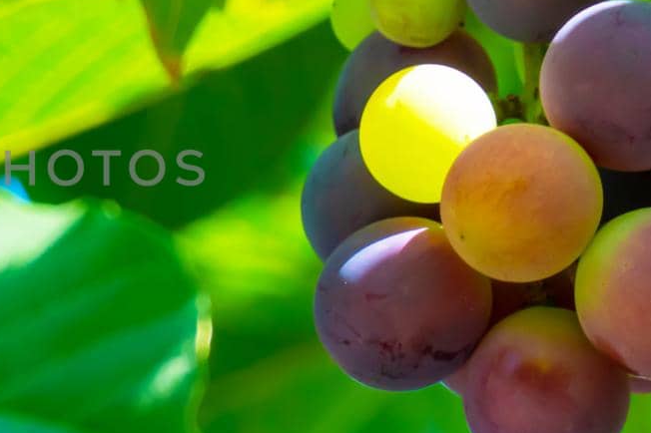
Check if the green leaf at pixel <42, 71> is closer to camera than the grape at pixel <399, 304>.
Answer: No
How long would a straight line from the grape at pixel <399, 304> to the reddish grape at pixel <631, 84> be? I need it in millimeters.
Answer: 30
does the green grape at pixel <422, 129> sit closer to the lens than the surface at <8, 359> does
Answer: Yes
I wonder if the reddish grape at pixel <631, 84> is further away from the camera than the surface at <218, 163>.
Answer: No
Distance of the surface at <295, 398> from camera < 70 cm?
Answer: Yes
